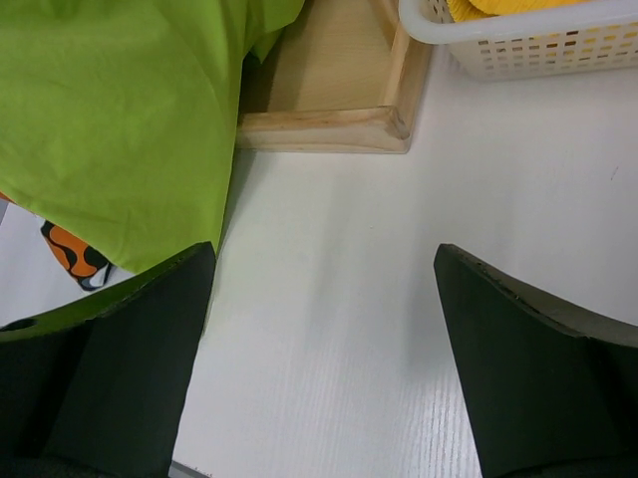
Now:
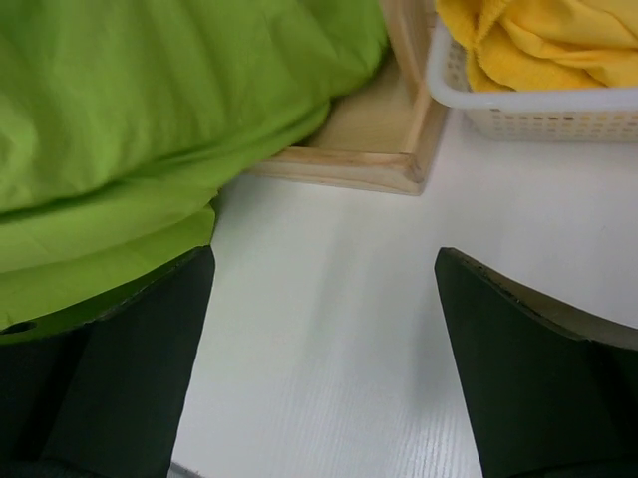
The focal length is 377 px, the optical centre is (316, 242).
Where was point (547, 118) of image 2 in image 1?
[545, 45]
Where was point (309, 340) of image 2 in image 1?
[299, 322]
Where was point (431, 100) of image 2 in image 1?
[409, 39]
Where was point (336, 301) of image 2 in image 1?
[325, 277]
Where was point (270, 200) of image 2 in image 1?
[247, 175]
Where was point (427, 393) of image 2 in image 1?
[429, 370]
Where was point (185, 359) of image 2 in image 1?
on the gripper
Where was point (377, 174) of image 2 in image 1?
[356, 134]
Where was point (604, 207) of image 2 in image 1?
[616, 146]
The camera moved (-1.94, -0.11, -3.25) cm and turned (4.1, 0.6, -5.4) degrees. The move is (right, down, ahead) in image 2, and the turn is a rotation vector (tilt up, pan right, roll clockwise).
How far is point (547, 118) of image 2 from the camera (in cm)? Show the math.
Match in image 1: (545, 45)
Lens distortion: too large to triangulate
Estimated depth ≈ 27.0 cm
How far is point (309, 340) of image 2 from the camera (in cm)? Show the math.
Match in image 1: (299, 322)
Lens distortion: small
Corrected for the turn = (299, 322) rotated by (-4.1, -0.6, 5.4) degrees = (286, 349)
Shift in x = 286 − 309 = -23 px
Pixels from centre = 286 − 316 = -30 px
Depth = (focal length × move right − pixels from centre × move ahead) ÷ shift = (377 × (-1.94) − (-30) × (-3.25)) ÷ (-23) = (-731.38 − 97.5) ÷ (-23) = -828.88 ÷ (-23) = 36.0 cm
